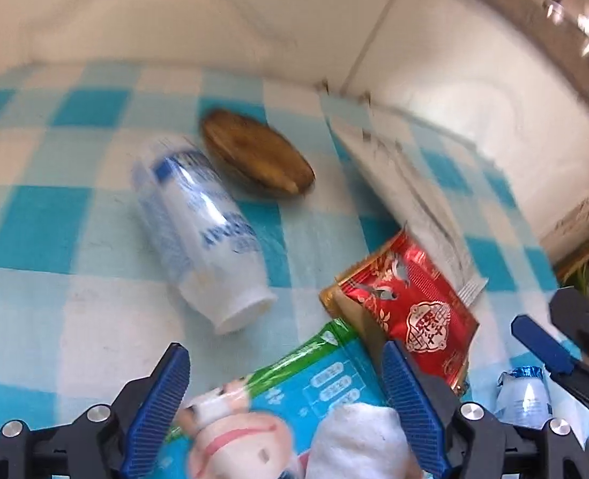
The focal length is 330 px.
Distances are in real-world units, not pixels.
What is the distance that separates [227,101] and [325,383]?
8.67 inches

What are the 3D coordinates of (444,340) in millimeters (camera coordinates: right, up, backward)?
(68, -44, -132)

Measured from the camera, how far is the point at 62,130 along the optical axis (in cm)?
17.4

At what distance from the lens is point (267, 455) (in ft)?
0.332

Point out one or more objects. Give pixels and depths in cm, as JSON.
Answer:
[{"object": "brown mushroom", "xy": [259, 153], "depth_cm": 18.6}, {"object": "white taped wad", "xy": [356, 474], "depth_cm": 7.7}, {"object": "printed leaflet", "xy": [399, 169], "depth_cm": 20.9}, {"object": "cartoon cow", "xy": [238, 448], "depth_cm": 9.9}, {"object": "blue-and-white checked cloth", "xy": [39, 233], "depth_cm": 13.1}, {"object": "red sachet", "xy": [415, 319], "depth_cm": 13.2}]

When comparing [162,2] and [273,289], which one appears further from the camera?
[162,2]

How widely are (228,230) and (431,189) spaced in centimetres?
22.1

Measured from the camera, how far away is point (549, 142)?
1.393ft

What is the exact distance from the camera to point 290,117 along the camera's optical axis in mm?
262

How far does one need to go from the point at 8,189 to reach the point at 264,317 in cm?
16.7

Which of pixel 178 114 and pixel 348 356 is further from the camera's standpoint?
pixel 178 114

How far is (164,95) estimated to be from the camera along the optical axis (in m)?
0.227

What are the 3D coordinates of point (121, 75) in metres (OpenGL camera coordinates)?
(-0.145, 0.143, -0.227)

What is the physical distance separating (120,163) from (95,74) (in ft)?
0.412

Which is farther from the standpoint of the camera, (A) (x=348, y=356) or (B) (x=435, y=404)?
(A) (x=348, y=356)

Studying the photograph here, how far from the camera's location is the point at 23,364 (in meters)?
0.095

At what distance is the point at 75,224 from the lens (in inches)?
5.58

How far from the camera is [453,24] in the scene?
0.854ft
